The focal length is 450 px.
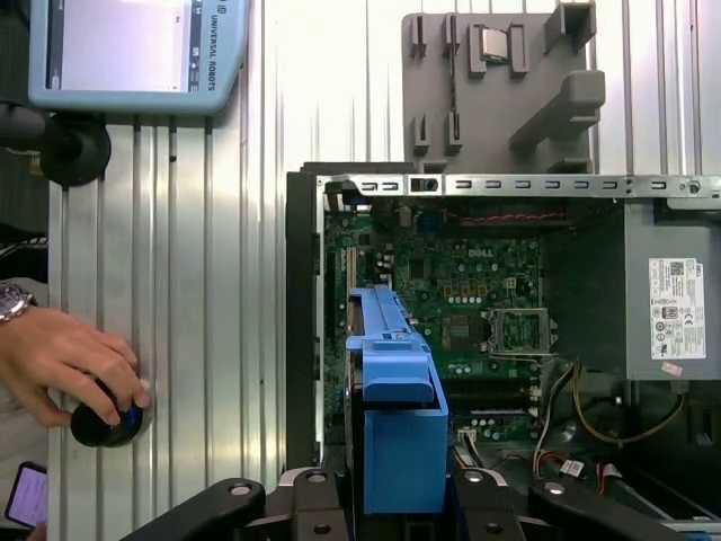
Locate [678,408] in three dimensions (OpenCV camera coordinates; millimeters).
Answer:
(297, 123, 409)

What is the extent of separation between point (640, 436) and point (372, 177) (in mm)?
359

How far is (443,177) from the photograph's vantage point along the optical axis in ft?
1.071

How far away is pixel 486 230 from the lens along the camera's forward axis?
1.245ft

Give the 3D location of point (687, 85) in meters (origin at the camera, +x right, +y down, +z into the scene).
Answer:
(0.383, -0.221, 0.513)

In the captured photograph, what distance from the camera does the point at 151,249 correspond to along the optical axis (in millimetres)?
499

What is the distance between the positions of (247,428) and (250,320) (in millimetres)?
120

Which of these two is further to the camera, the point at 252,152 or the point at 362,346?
the point at 252,152

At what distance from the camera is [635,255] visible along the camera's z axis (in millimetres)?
342

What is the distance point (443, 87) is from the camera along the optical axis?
1.639ft

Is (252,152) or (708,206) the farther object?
(252,152)

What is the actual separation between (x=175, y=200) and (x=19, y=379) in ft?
0.771

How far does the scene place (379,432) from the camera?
112mm

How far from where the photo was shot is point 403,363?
117 mm

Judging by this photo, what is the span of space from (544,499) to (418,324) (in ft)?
1.219

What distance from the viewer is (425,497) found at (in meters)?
0.113
